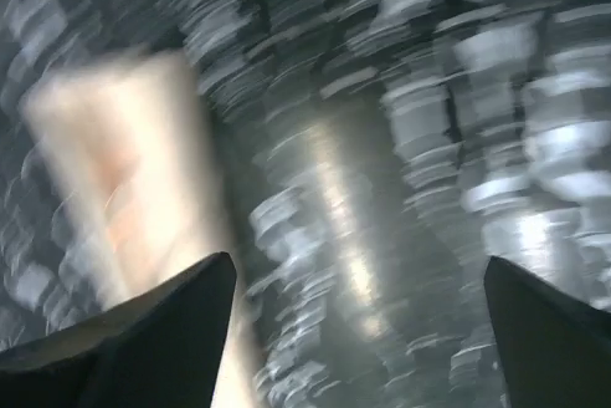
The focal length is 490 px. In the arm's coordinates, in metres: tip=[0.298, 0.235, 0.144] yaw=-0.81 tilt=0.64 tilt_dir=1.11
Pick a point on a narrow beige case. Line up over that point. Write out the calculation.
Narrow beige case: at (117, 126)
Spot straight below the gripper: (417, 179)
Offset right in the picture: about -0.168 m
Offset up in the picture: about 0.031 m
Picture right, in the arm's axes = (cos(yaw), sin(yaw)) = (cos(-0.81), sin(-0.81)) = (0.689, -0.724)
Picture up, in the arm's axes = (-sin(yaw), cos(yaw)) = (0.724, 0.689)
Move = offset right * picture right + offset up * picture up = -0.168 * (0.689, -0.724) + 0.031 * (0.724, 0.689) = (-0.093, 0.143) m
New position = tip + move = (0.298, 0.235) + (-0.093, 0.143) = (0.205, 0.378) m
Distance to move = sqrt((-0.093)^2 + 0.143^2) = 0.171 m
Lined up already (within 0.02 m)? 0.171 >= 0.02, so no
